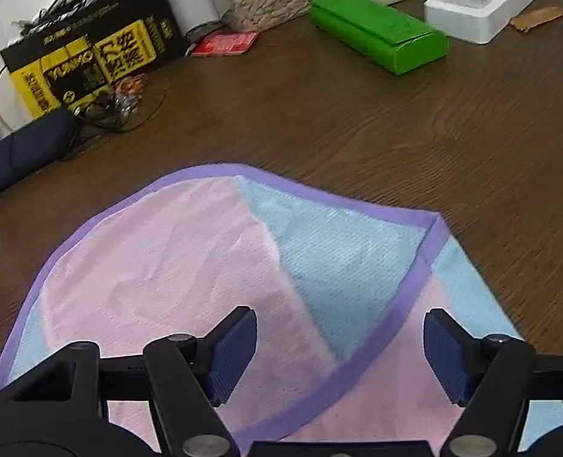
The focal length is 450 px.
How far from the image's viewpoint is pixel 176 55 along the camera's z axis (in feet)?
1.59

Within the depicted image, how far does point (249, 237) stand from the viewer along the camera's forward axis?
279 millimetres

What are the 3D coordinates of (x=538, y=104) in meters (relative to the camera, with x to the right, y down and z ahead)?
(0.193, -0.094, 0.297)

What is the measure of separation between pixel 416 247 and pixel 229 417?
133 millimetres

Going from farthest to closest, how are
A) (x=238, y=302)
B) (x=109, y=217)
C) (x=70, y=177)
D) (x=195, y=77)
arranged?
1. (x=195, y=77)
2. (x=70, y=177)
3. (x=109, y=217)
4. (x=238, y=302)

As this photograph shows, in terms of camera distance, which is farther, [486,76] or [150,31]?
[150,31]

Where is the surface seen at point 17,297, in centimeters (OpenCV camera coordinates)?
(-20.2, 5.4, 30.3)

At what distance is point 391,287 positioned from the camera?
230mm

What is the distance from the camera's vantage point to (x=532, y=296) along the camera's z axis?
0.21 meters

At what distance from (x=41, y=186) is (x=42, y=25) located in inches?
6.56

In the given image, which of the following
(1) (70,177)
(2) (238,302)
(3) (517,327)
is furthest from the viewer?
(1) (70,177)

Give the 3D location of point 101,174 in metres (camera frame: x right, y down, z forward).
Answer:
(-0.157, -0.044, 0.374)

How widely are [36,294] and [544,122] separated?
0.39 metres

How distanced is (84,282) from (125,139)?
0.16 metres

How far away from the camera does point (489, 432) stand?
6.2 centimetres

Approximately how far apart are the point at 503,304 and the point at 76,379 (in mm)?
197

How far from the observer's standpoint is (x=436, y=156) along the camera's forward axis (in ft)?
0.94

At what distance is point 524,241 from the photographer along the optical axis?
227mm

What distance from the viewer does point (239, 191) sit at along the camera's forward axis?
307mm

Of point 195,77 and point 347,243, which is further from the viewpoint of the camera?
point 195,77

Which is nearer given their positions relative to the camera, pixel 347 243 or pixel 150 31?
pixel 347 243

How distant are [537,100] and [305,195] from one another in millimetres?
195

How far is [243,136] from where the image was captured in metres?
0.36
